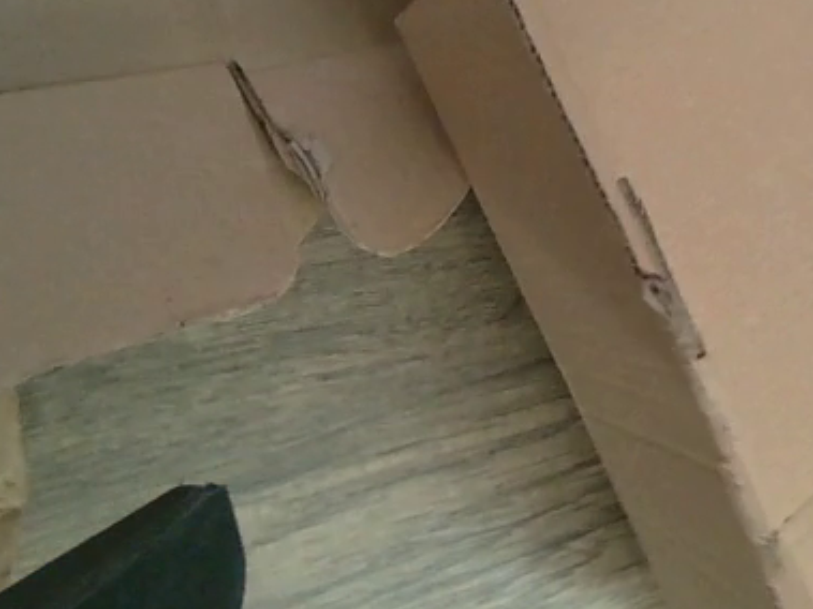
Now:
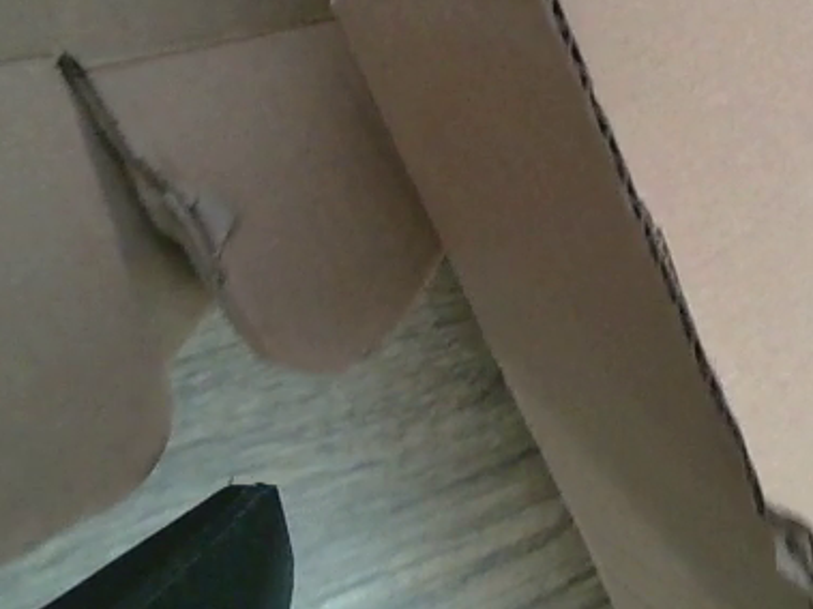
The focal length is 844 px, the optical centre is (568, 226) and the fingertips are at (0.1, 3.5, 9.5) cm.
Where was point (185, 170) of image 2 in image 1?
[303, 130]
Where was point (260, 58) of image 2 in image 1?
[354, 64]
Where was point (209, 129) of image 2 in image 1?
[318, 108]
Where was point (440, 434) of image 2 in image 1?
[473, 340]
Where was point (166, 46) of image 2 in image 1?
[294, 56]
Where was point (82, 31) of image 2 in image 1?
[242, 46]
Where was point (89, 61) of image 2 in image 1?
[245, 65]
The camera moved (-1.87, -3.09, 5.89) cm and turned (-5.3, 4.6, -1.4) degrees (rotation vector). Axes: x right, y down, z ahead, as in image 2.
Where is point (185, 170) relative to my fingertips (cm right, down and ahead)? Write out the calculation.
In image 1: (303, 130)
Lens distortion: small
Corrected for the turn = (303, 130) rotated by (5.3, -4.6, 1.4) degrees = (225, 38)
Parallax in y = 38 - 170 = -132 px
Pixels from centre = 38 - 226 = -188 px
Depth = (focal length * move down - pixels from centre * move ahead) / parallax = (844 * (-3.09) - (-188) * 5.89) / (-132) = (-2607.96 - (-1107.32)) / (-132) = -1500.64 / (-132) = 11.4 cm
Right of the camera = (x - centre x) * depth / focal length = (185 - 568) * 11.4 / 844 = -5.2 cm
Down from the camera = (y - centre y) * depth / focal length = (170 - 226) * 11.4 / 844 = -0.8 cm
From the fingertips = (right, down, depth) - fingertips = (-5.2, -0.8, 11.4) - (0.1, 3.5, 9.5) = (-5.3, -4.3, 1.9) cm
Is that point where the fingertips would close? no
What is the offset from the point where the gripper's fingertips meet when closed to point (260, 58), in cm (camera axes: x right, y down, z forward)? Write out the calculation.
In image 1: (354, 64)
Lens distortion: small
Corrected for the turn = (354, 64) rotated by (5.3, -4.6, 1.4) degrees = (280, -30)
Parallax in y = -30 - 58 = -88 px
Pixels from centre = -30 - 226 = -256 px
Depth = (focal length * move down - pixels from centre * move ahead) / parallax = (844 * (-3.09) - (-256) * 5.89) / (-88) = (-2607.96 - (-1507.84)) / (-88) = -1100.12 / (-88) = 12.5 cm
Right of the camera = (x - centre x) * depth / focal length = (260 - 568) * 12.5 / 844 = -4.6 cm
Down from the camera = (y - centre y) * depth / focal length = (58 - 226) * 12.5 / 844 = -2.5 cm
From the fingertips = (right, down, depth) - fingertips = (-4.6, -2.5, 12.5) - (0.1, 3.5, 9.5) = (-4.7, -6.0, 3.0) cm
Is that point where the fingertips would close? no
